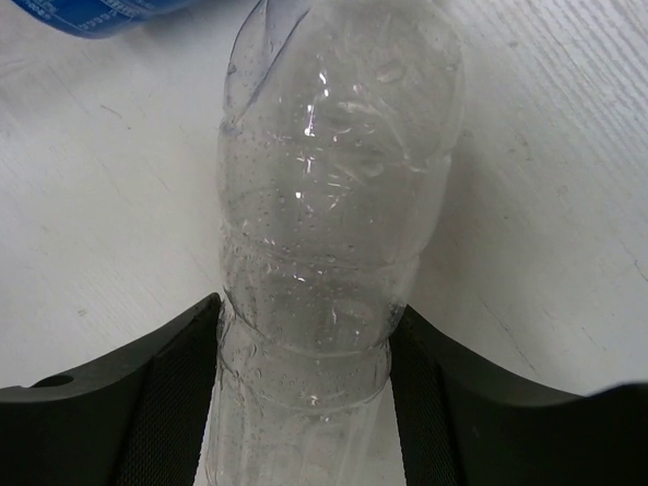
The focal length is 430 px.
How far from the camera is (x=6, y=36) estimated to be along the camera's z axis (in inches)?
7.15

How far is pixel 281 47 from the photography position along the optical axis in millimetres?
129

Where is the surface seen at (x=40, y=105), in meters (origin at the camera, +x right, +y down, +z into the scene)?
(-0.125, -0.061, 0.188)

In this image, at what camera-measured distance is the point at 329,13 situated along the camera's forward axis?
123mm

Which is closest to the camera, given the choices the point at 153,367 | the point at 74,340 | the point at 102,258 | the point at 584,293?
the point at 153,367

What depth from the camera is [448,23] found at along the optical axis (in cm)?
12.3

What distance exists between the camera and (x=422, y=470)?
87mm

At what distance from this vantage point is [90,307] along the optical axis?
8.94 inches

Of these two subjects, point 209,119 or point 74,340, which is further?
point 74,340

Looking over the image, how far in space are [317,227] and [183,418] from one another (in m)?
0.06

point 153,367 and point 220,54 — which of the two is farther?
point 220,54

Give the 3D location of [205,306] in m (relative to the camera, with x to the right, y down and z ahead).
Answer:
(-0.036, 0.019, 0.129)

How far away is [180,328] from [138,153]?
100 mm

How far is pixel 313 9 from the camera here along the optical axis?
0.410ft

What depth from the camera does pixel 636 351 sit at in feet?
0.45

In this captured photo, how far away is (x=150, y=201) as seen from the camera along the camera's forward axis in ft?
0.61

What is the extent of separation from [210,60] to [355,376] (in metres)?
0.12

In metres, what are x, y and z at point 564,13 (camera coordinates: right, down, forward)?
(0.064, -0.061, 0.114)

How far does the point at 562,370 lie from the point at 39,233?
24.8cm

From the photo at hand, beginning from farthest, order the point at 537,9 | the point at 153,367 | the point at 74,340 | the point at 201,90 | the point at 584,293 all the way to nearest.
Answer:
the point at 74,340, the point at 201,90, the point at 584,293, the point at 537,9, the point at 153,367

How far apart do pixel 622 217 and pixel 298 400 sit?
0.364 ft
